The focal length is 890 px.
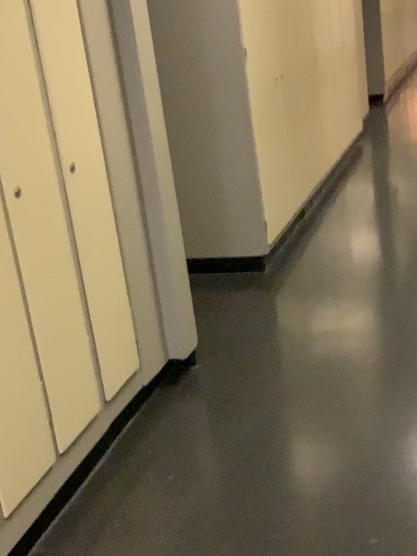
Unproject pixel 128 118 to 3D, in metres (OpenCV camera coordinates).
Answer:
(-0.28, -0.56, 3.13)

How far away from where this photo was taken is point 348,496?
2534mm

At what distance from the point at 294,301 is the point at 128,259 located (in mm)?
1256

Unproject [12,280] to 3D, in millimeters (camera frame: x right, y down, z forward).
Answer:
(-522, 7, 2401)

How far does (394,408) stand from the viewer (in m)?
3.01

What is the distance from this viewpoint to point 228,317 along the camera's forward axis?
411 cm

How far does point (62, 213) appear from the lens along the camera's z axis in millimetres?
2681

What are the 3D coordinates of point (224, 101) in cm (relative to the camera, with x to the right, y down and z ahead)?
(8, -89, 450)

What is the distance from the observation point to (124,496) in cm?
271

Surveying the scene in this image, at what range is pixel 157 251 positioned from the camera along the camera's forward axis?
133 inches

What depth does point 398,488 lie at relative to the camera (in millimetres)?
2537

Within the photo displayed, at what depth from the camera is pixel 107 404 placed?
298 cm

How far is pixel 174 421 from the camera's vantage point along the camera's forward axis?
3156 mm
